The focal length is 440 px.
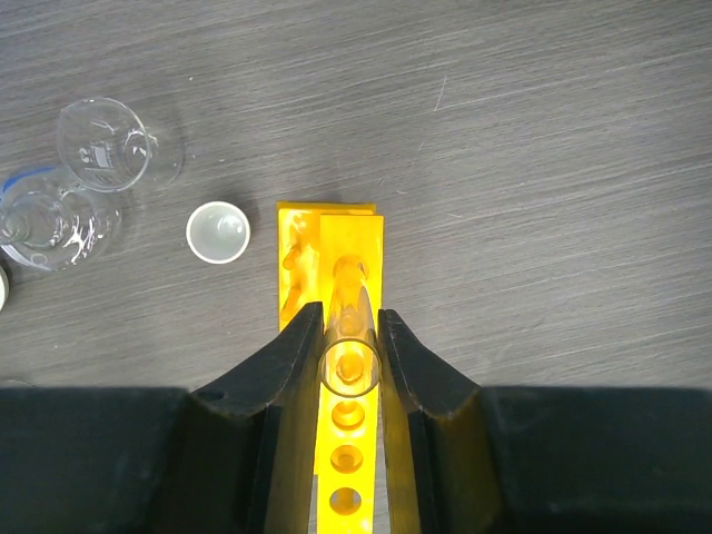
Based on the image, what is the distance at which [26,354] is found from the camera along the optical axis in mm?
362

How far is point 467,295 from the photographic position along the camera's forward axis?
36.6 centimetres

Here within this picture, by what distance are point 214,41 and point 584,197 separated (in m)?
0.317

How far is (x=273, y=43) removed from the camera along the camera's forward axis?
0.327m

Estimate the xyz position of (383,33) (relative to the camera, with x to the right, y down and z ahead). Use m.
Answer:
(0.019, -0.177, 0.329)

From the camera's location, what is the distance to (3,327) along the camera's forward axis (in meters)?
0.357

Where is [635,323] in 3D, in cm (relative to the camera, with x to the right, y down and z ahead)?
(24.2, 4.9, 37.5)

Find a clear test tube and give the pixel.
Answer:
(349,334)

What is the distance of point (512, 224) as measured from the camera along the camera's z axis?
35.7 cm

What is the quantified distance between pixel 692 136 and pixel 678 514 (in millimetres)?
425

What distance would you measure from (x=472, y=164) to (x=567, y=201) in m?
0.086

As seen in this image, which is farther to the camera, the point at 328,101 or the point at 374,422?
the point at 328,101

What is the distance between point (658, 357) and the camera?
381mm

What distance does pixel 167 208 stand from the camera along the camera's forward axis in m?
0.346

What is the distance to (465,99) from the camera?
13.35 inches

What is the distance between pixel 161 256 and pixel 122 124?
10.4cm

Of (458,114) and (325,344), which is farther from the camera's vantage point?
(458,114)

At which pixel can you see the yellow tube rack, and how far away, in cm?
(357,228), 20.9 cm
